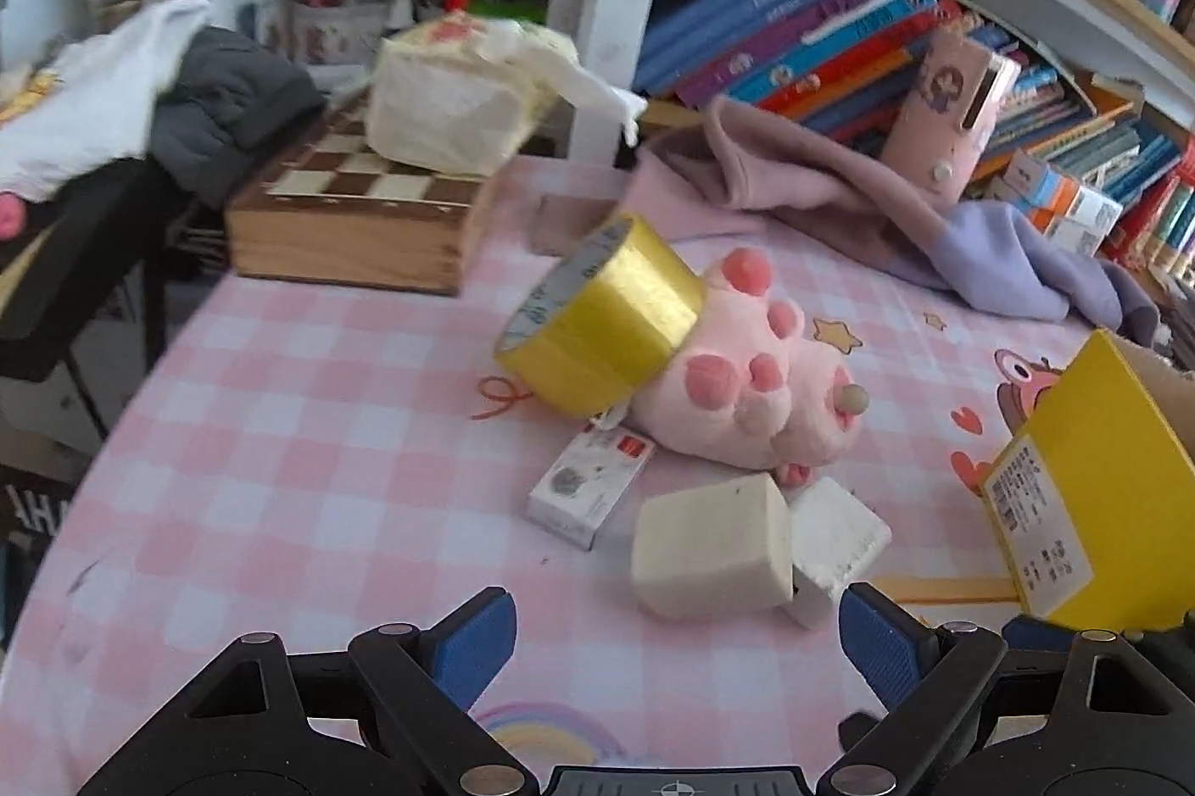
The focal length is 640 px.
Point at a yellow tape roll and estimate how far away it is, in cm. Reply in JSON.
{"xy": [602, 314], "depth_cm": 22.8}
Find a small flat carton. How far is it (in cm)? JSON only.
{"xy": [590, 484], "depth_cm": 25.1}
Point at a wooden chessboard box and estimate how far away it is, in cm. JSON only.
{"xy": [355, 218], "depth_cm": 29.0}
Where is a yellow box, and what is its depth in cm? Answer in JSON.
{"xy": [1128, 484], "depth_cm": 22.6}
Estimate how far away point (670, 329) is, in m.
0.241
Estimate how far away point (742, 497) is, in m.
0.222
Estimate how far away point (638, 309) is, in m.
0.233
